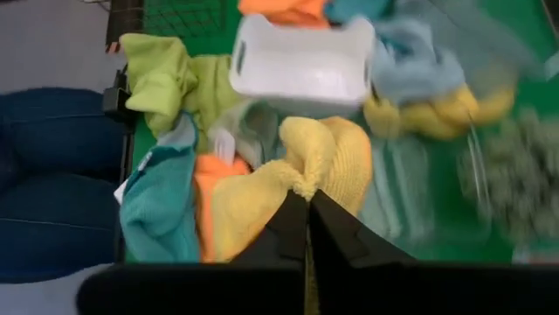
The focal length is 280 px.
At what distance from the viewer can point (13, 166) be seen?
60.4 centimetres

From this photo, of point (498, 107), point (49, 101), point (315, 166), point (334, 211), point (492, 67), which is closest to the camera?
point (334, 211)

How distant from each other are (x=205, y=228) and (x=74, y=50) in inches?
69.69

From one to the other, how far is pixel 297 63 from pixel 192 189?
10.73 inches

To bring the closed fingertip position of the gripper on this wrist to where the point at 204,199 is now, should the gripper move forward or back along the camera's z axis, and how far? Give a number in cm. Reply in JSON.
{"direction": "forward", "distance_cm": 25.7}

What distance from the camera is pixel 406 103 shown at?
1.270 ft

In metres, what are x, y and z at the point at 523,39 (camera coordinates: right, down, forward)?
(0.398, -0.195, 0.462)

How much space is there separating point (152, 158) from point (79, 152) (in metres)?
0.410

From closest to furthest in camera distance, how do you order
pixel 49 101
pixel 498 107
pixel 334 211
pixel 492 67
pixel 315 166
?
pixel 334 211
pixel 315 166
pixel 498 107
pixel 492 67
pixel 49 101

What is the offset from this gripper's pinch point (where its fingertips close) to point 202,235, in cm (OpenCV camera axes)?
(-11.1, 7.9, 25.3)

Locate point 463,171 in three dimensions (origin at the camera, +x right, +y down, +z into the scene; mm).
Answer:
(241, 16, 374)

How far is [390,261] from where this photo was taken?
56 mm

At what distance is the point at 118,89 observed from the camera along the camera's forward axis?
456 mm

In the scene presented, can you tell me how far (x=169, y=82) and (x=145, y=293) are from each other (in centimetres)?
44.4

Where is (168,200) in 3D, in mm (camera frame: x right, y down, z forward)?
(-138, 51, 347)

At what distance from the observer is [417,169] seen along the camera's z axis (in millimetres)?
426

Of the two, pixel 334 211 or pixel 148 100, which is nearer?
pixel 334 211

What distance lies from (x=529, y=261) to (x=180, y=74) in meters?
0.545

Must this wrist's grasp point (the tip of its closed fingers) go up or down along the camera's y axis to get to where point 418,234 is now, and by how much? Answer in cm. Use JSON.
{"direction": "down", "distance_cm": 8.8}

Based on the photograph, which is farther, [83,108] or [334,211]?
[83,108]

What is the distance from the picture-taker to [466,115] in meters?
0.377

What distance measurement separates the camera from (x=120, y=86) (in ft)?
1.565

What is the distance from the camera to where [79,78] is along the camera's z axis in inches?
60.19

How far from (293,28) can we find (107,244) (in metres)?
0.598

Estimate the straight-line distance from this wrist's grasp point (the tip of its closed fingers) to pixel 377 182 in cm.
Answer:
34.6

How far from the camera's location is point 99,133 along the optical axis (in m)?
0.667

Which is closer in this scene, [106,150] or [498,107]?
[498,107]
